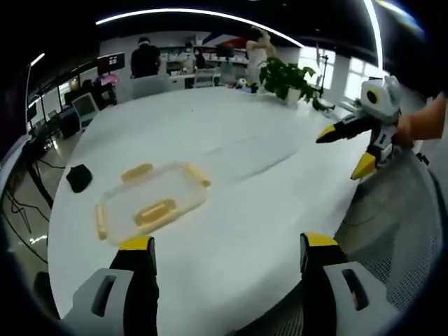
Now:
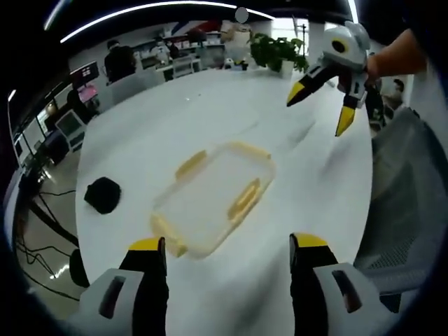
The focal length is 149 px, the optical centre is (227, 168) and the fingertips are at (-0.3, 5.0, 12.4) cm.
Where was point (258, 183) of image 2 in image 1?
[173, 204]
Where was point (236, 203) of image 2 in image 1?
[140, 214]
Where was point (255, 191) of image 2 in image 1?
[169, 210]
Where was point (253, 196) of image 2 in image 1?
[166, 214]
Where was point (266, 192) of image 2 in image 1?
[187, 214]
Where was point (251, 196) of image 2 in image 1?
[162, 213]
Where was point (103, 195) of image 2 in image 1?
[78, 178]
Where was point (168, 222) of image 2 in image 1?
[105, 212]
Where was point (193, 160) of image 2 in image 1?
[138, 170]
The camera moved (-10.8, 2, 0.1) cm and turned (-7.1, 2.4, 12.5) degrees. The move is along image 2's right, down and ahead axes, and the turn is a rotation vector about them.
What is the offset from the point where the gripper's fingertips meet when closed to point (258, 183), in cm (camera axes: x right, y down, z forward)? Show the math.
Match in image 1: (173, 204)
Lens distortion: small
Corrected for the turn = (173, 204) rotated by (7.1, -2.4, -12.5) degrees = (174, 197)
Shift in x = 174 - 258 = -84 px
Pixels from centre = 174 - 227 = -53 px
Depth = (focal length × move right - pixels from centre × move ahead) / shift = (149 × (-10.8) - (-53) × 0.1) / (-84) = (-1609.2 - (-5.3)) / (-84) = -1603.9 / (-84) = 19.1 cm
Right of the camera = (x - centre x) × depth / focal length = (258 - 227) × 19.1 / 149 = 4.0 cm
Down from the camera = (y - centre y) × depth / focal length = (183 - 168) × 19.1 / 149 = 1.9 cm
From the fingertips = (right, down, depth) - fingertips = (4.0, 1.9, 19.1) - (-0.3, 5.0, 12.4) = (4.3, -3.1, 6.7) cm
Between the fingers? no
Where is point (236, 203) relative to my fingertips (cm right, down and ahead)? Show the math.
Match in image 1: (140, 214)
Lens distortion: too large to triangulate
Depth ≈ 15.5 cm
Right of the camera = (x - centre x) × depth / focal length = (236 - 227) × 15.5 / 149 = 0.9 cm
Down from the camera = (y - centre y) × depth / focal length = (203 - 168) × 15.5 / 149 = 3.6 cm
From the fingertips = (right, down, depth) - fingertips = (0.9, 3.6, 15.5) - (-0.3, 5.0, 12.4) = (1.2, -1.4, 3.1) cm
Between the fingers? no
